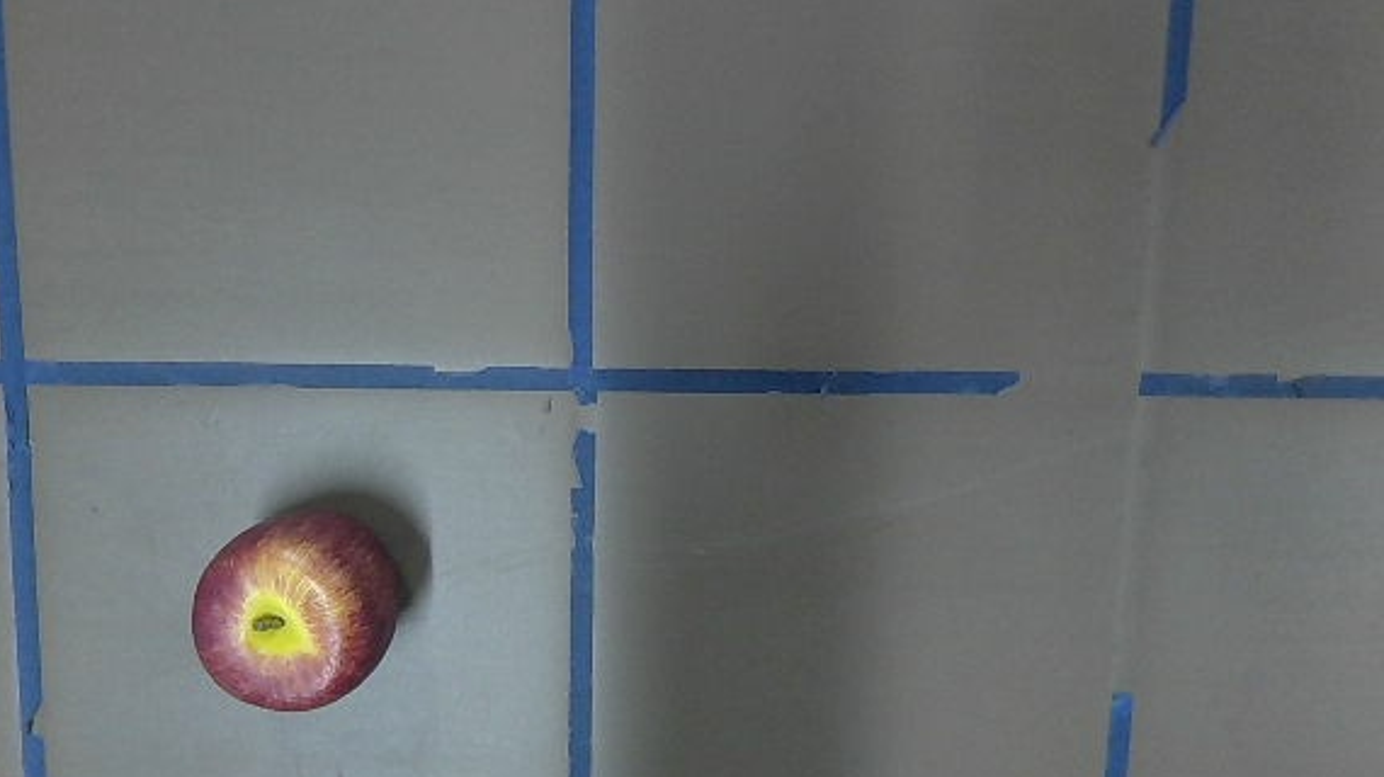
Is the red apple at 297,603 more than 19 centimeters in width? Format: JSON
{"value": false}

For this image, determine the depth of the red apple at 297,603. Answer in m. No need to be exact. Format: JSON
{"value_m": 0.43}

